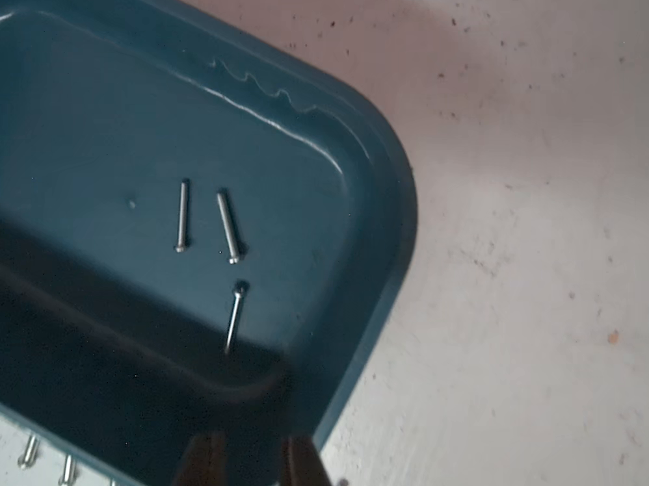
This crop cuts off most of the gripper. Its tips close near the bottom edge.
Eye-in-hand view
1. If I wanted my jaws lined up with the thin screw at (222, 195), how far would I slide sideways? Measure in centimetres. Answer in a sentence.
The left/right gap between the gripper fingers and the thin screw at (222, 195) measures 2.4 centimetres to the left.
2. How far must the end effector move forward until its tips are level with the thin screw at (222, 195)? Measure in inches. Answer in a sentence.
The fingertips would come level with the thin screw at (222, 195) after a forward move of 5.5 inches.
